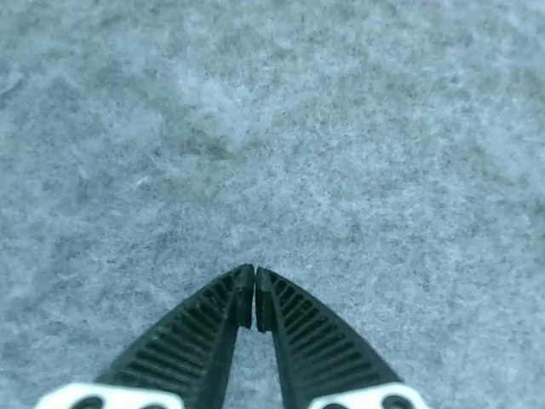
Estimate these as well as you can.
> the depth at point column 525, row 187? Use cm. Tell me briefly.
Roughly 13.8 centimetres from the viewpoint.
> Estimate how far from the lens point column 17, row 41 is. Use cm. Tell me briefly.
Roughly 15.1 centimetres from the viewpoint.
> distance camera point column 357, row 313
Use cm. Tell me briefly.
Somewhere near 13.3 centimetres.
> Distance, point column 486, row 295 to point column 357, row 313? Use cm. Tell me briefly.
Around 4.5 centimetres.
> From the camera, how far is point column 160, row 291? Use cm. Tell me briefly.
It's about 13.5 centimetres away.
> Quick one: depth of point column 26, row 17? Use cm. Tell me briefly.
Point column 26, row 17 sits about 15.3 centimetres away.
